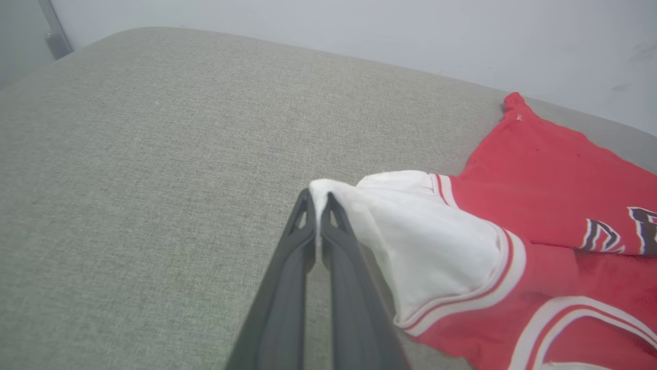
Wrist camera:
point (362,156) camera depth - 0.234 m
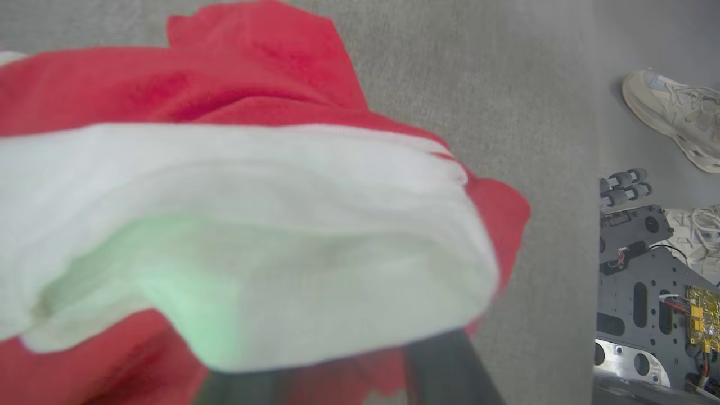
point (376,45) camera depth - 0.148 m
